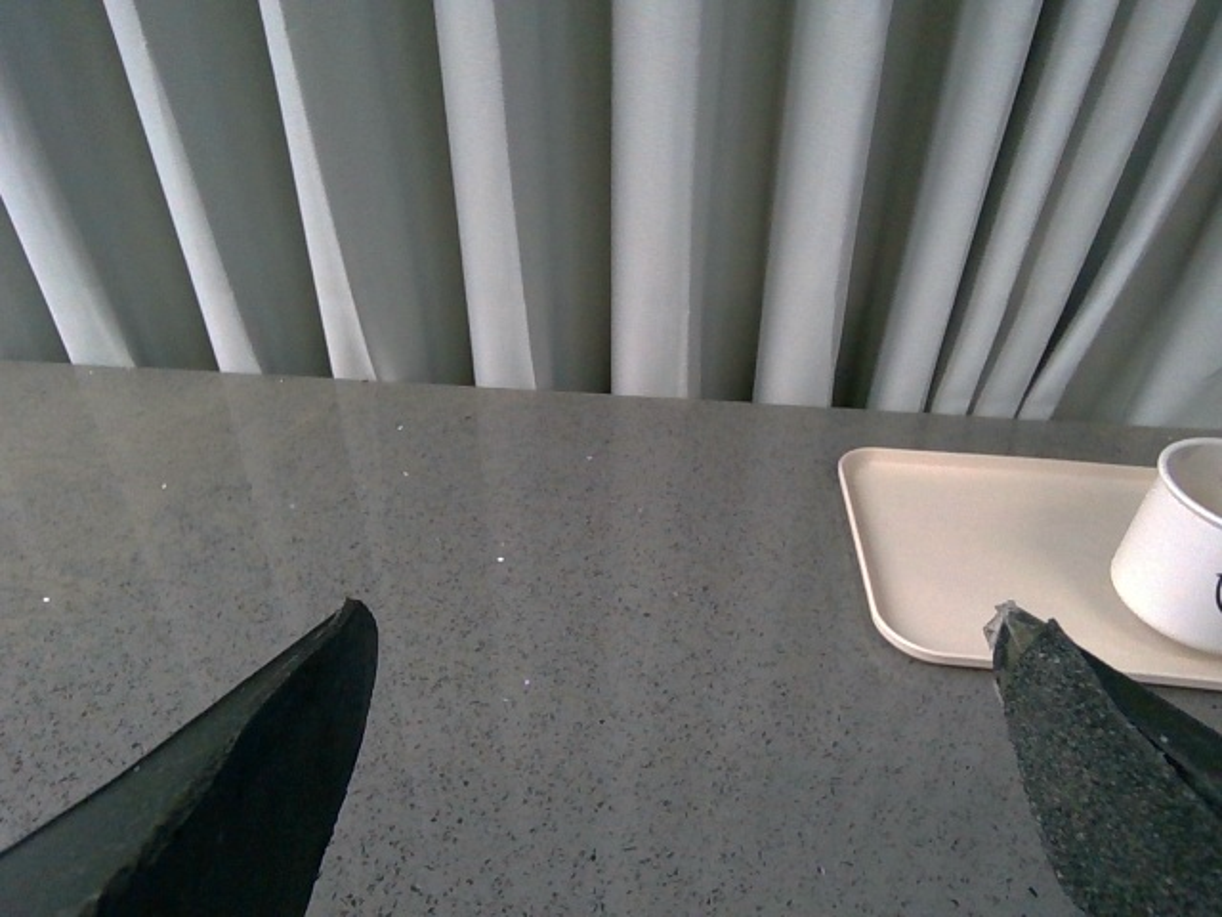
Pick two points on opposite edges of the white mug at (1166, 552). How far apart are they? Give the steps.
Actual size ≈ 10.2 cm
Endpoints: (1166, 447), (1166, 635)
Size in pixels = 635 − 447 = 188 px
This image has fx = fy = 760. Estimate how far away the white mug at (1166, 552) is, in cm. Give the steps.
Depth = focal length × actual size / size in pixels = 760 × 10.2 / 188 = 41.2 cm
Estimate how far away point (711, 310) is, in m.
0.668
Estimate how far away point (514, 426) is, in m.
0.643
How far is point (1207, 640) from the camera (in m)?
0.399
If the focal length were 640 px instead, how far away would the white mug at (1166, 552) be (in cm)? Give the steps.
Depth = focal length × actual size / size in pixels = 640 × 10.2 / 188 = 34.7 cm
